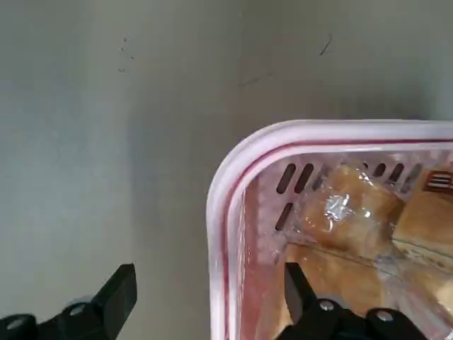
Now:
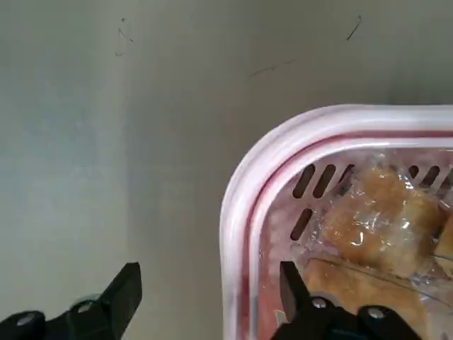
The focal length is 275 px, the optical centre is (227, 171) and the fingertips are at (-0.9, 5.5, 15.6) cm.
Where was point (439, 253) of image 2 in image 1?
[397, 237]
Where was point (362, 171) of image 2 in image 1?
[330, 169]
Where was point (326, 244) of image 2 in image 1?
[301, 231]
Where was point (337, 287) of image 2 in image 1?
[308, 267]
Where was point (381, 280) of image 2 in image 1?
[347, 261]
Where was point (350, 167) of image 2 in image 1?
[325, 166]
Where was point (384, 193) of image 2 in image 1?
[348, 188]
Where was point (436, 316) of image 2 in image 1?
[390, 288]
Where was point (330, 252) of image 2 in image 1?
[304, 238]
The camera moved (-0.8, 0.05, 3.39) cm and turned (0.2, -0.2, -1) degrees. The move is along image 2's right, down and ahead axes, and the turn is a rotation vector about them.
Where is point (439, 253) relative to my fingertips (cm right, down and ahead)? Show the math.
In image 1: (397, 237)
Lens distortion: small
With the camera's turn undone = (397, 237) rotated by (-0.2, 0.2, 1) degrees = (397, 241)
Parallax in x = 397 - 439 = -42 px
Pixels from centre = 397 - 227 = 170 px
Depth = (focal length · move right - pixels from centre · move ahead) / parallax = (275 · (-0.8) - 170 · 3.39) / (-42) = (-220 - 576.3) / (-42) = -796.3 / (-42) = 19.0 cm
Right of the camera ≈ 14.8 cm
Down from the camera ≈ 5.7 cm
From the fingertips = (right, down, depth) - fingertips = (14.8, 5.7, 19.0) - (-0.9, 5.5, 15.6) = (15.7, 0.2, 3.4) cm
Between the fingers? no
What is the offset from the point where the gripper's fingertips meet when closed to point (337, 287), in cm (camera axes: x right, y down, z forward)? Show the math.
In image 1: (308, 267)
Lens distortion: small
With the camera's turn undone = (308, 267) rotated by (-0.2, 0.2, 1) degrees = (307, 270)
Parallax in x = 307 - 337 = -30 px
Pixels from centre = 307 - 227 = 80 px
Depth = (focal length · move right - pixels from centre · move ahead) / parallax = (275 · (-0.8) - 80 · 3.39) / (-30) = (-220 - 271.2) / (-30) = -491.2 / (-30) = 16.4 cm
Right of the camera = (x - centre x) · depth / focal length = (337 - 227) · 16.4 / 275 = 6.6 cm
Down from the camera = (y - centre y) · depth / focal length = (287 - 171) · 16.4 / 275 = 6.9 cm
From the fingertips = (right, down, depth) - fingertips = (6.6, 6.9, 16.4) - (-0.9, 5.5, 15.6) = (7.5, 1.4, 0.8) cm
Between the fingers? no
